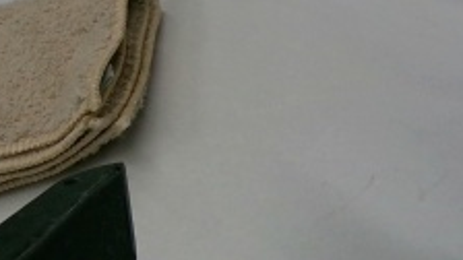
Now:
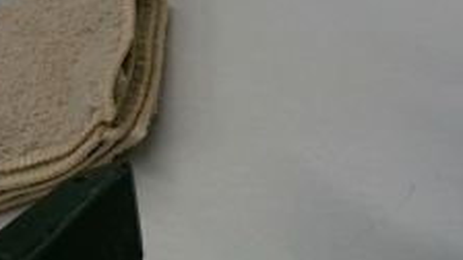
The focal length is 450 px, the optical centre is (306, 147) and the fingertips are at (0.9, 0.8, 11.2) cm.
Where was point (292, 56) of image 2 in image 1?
[272, 58]
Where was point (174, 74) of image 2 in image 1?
[161, 73]
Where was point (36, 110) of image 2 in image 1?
[30, 102]
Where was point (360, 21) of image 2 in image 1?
[338, 27]
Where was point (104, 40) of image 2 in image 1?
[96, 39]
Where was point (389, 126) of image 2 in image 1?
[358, 123]
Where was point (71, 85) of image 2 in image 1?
[64, 80]
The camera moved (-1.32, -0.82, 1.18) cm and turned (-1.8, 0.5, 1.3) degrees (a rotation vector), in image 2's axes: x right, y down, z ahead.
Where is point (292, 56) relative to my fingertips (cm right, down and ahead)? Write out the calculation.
Match in image 1: (272, 58)
Lens distortion: small
With the camera's turn undone = (272, 58) rotated by (1.8, -0.5, -1.3) degrees = (266, 44)
Parallax in x = 266 - 292 = -26 px
Pixels from centre = 266 - 306 = -40 px
Depth = (focal length × move right - pixels from centre × move ahead) / parallax = (450 × (-1.32) - (-40) × 1.18) / (-26) = (-594 - (-47.2)) / (-26) = -546.8 / (-26) = 21.0 cm
Right of the camera = (x - centre x) × depth / focal length = (292 - 306) × 21.0 / 450 = -0.7 cm
Down from the camera = (y - centre y) × depth / focal length = (56 - 147) × 21.0 / 450 = -4.2 cm
From the fingertips = (right, down, depth) - fingertips = (-0.7, -4.2, 21.0) - (0.9, 0.8, 11.2) = (-1.6, -5.0, 9.8) cm
Is that point where the fingertips would close? no
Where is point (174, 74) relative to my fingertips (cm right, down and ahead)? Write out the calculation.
Match in image 1: (161, 73)
Lens distortion: small
With the camera's turn undone = (161, 73) rotated by (1.8, -0.5, -1.3) degrees = (154, 62)
Parallax in x = 154 - 174 = -20 px
Pixels from centre = 154 - 306 = -152 px
Depth = (focal length × move right - pixels from centre × move ahead) / parallax = (450 × (-1.32) - (-152) × 1.18) / (-20) = (-594 - (-179.36)) / (-20) = -414.64 / (-20) = 20.7 cm
Right of the camera = (x - centre x) × depth / focal length = (174 - 306) × 20.7 / 450 = -6.1 cm
Down from the camera = (y - centre y) × depth / focal length = (74 - 147) × 20.7 / 450 = -3.4 cm
From the fingertips = (right, down, depth) - fingertips = (-6.1, -3.4, 20.7) - (0.9, 0.8, 11.2) = (-7.0, -4.2, 9.5) cm
Is that point where the fingertips would close? no
